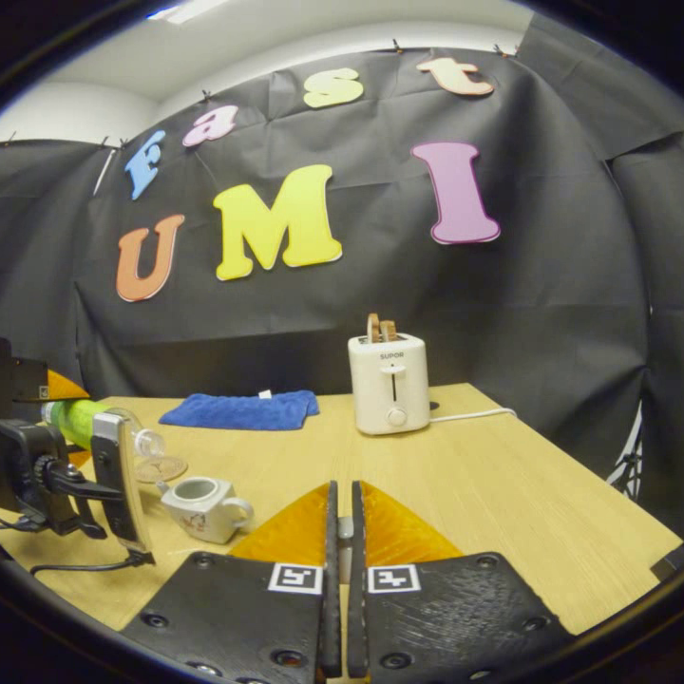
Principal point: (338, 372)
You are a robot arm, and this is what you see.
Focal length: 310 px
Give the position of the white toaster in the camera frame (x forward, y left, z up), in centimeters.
(47.9, -7.4, -2.3)

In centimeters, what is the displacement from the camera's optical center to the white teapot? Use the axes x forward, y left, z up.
(22.7, 12.2, -12.9)

